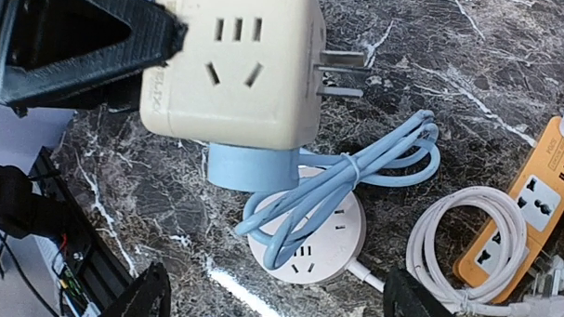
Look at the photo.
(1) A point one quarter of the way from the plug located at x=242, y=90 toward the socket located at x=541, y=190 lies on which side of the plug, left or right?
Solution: right
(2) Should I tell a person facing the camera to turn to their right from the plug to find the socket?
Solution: no
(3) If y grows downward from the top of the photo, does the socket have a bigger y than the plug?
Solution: yes
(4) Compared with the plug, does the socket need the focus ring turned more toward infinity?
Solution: yes
